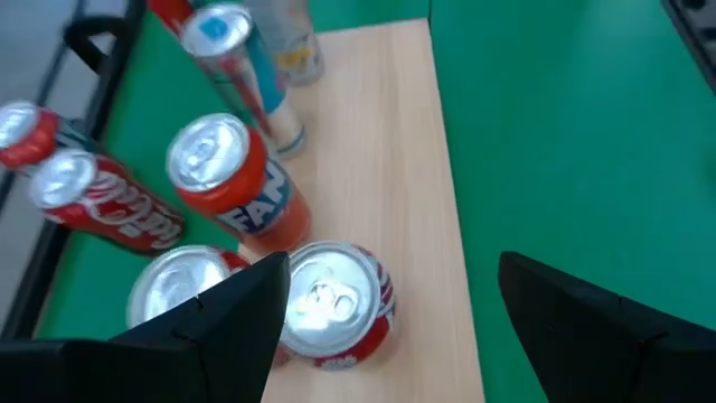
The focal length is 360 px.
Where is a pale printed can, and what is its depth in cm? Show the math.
Position in the image: (339, 325)
Opposite edges: (334, 369), (349, 244)
Apparent size = sqrt((349 - 334)**2 + (369 - 244)**2) = 126 px
Real size ~ 6.0 cm
Depth = focal length * real size / apparent size = 360 * 6.0 / 126 = 17.1 cm
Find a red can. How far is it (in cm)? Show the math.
Position in the image: (87, 195)
Opposite edges: (97, 234), (121, 165)
Apparent size = sqrt((121 - 97)**2 + (234 - 165)**2) = 73 px
Real size ~ 6.2 cm
Depth = focal length * real size / apparent size = 360 * 6.2 / 73 = 30.6 cm
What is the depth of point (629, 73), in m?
0.414
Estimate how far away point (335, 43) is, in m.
0.431
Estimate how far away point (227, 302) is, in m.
0.072
